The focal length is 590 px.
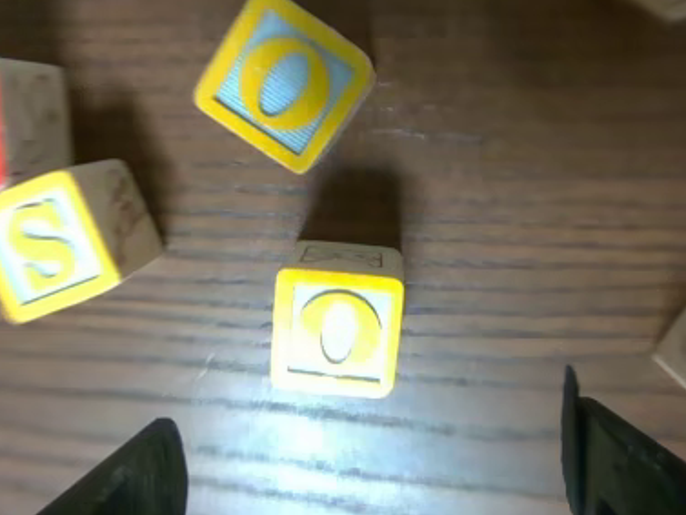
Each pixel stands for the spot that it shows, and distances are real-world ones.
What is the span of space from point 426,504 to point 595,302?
0.262 feet

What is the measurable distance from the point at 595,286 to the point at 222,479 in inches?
4.94

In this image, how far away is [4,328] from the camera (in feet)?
0.587

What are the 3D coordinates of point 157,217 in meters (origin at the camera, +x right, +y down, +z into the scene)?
(-0.052, -0.011, 0.167)

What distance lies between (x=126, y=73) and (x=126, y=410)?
0.099m

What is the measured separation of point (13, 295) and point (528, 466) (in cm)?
14.8

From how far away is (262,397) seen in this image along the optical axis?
17.7 cm

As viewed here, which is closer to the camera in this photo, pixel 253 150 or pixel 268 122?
pixel 268 122

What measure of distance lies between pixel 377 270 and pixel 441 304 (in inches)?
1.39

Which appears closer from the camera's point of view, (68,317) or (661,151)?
(661,151)

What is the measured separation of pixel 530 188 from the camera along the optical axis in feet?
0.515

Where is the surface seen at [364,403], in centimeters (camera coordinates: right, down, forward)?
(0.7, 4.3, 17.5)

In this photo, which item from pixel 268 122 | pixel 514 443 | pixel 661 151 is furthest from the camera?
pixel 514 443

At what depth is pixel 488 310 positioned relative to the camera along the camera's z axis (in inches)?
6.52

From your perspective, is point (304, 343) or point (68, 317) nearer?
point (304, 343)

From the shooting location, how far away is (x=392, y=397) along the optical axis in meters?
0.174

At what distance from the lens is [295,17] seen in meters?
0.124

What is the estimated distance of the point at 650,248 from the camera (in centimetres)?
15.8

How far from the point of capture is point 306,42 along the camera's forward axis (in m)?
0.124

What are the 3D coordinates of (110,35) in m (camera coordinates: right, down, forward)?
(-0.062, -0.059, 0.156)

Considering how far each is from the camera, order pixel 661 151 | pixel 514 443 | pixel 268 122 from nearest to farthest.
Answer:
pixel 268 122 < pixel 661 151 < pixel 514 443

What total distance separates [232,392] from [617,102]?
5.30 inches

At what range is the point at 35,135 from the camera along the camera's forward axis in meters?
0.147
